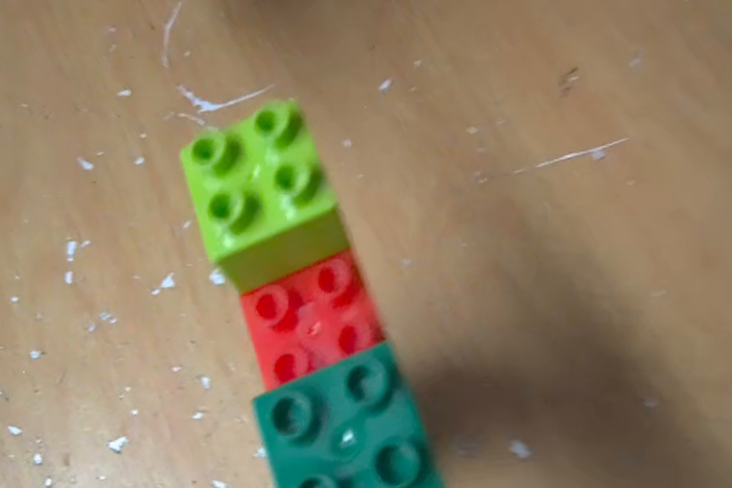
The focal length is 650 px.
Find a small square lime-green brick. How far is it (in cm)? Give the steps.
Location: (266, 205)
Edge pixels: (199, 220), (324, 172)
Size in pixels = sqrt((324 - 199)^2 + (220 - 172)^2) = 134 px
Real size ≈ 3.1 cm
Distance = focal length * real size / size in pixels = 650 * 3.1 / 134 = 15.0 cm
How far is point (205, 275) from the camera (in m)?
0.325
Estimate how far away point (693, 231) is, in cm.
29.5
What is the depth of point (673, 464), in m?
0.262
